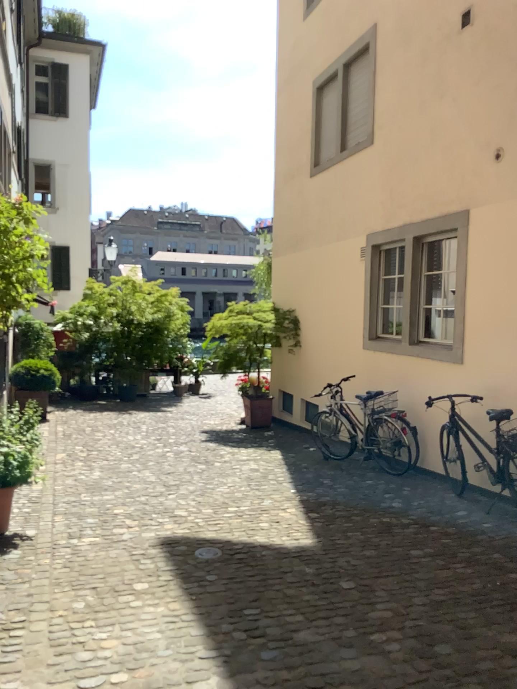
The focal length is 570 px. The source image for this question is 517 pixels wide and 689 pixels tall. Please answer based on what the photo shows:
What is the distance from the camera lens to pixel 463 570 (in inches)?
144

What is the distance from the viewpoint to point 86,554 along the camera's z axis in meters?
3.88

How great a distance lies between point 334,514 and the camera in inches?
191

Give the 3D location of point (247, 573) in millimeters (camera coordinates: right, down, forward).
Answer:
(-74, 1434, 3551)

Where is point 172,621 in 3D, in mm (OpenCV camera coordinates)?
(-446, 1427, 2922)

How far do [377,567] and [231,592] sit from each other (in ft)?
3.32

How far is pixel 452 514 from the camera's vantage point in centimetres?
498

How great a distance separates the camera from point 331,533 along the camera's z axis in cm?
436

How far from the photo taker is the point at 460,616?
3023 mm

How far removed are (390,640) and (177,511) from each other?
245cm

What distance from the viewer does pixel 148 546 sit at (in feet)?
13.2

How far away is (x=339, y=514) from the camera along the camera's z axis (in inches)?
192

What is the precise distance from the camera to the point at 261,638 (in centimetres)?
277

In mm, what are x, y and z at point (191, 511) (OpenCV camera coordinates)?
(-578, 1428, 4832)
